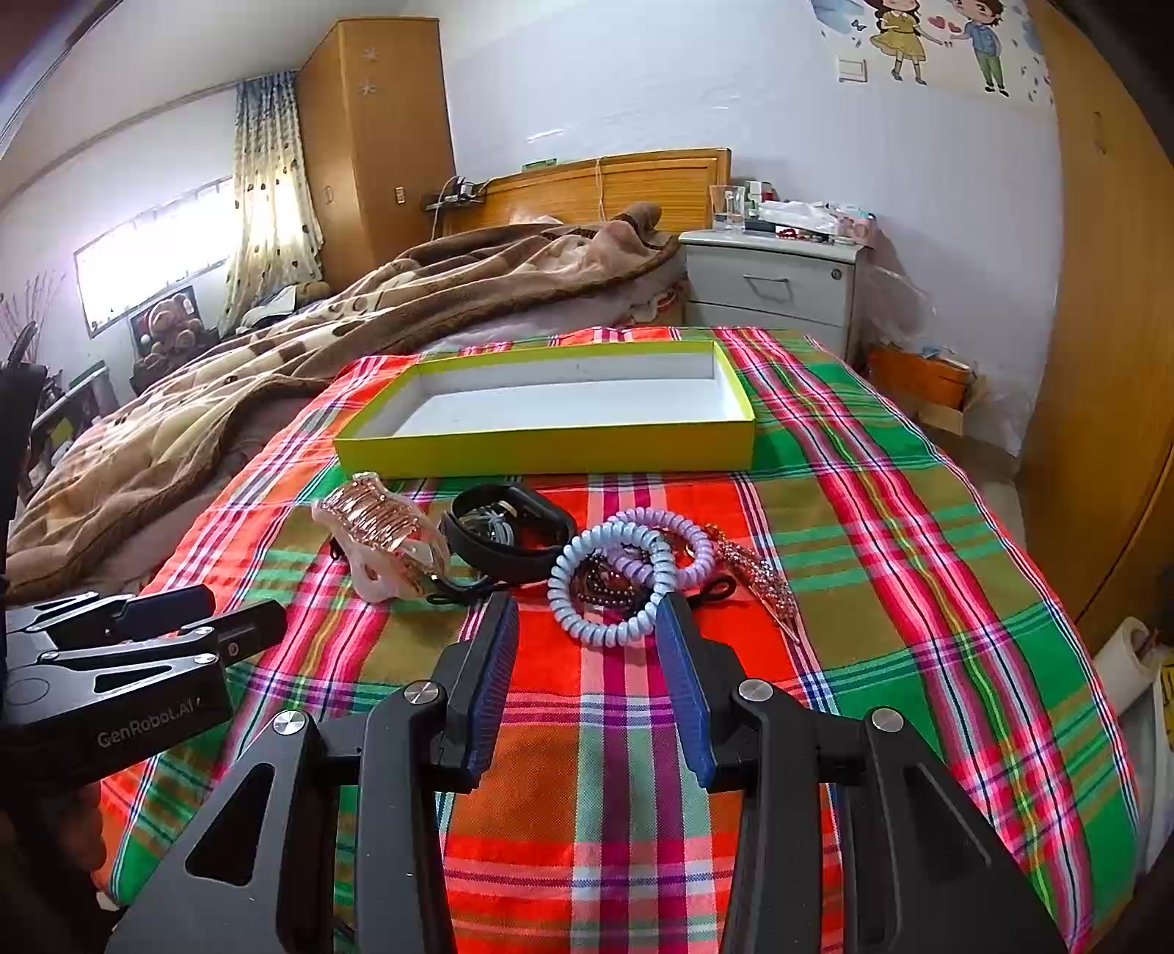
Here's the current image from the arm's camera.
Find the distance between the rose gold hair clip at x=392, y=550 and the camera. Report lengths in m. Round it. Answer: 0.18
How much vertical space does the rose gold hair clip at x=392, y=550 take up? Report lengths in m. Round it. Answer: 0.04
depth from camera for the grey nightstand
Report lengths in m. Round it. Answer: 0.84
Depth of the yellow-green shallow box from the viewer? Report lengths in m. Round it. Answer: 0.34
